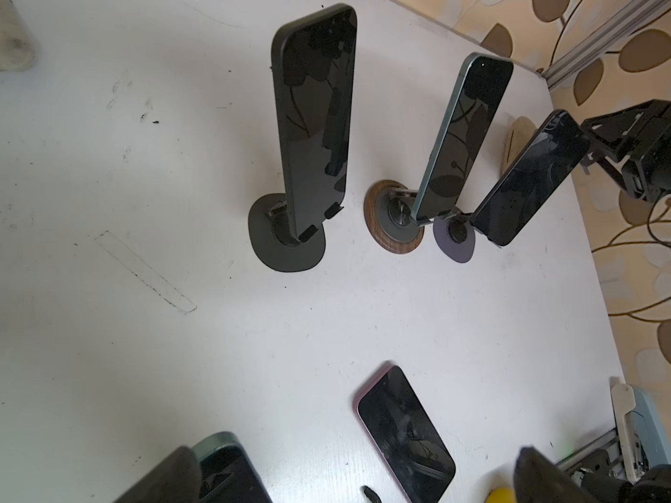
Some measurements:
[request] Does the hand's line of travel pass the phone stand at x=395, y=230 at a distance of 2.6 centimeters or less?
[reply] No
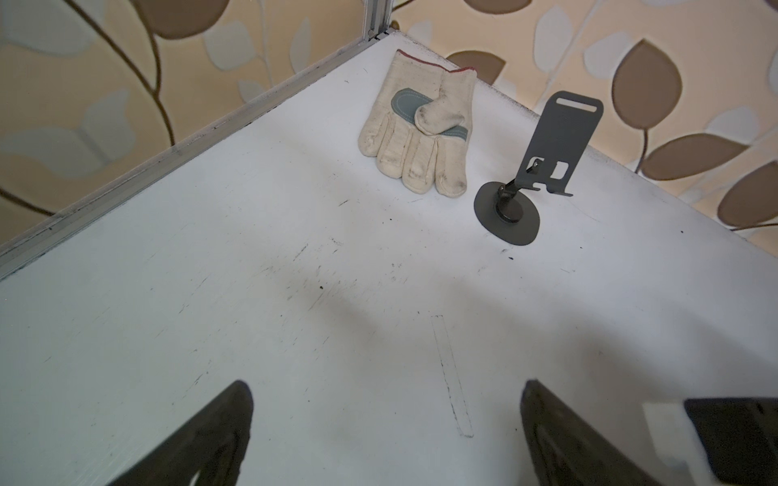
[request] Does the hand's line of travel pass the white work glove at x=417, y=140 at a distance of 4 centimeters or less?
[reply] No
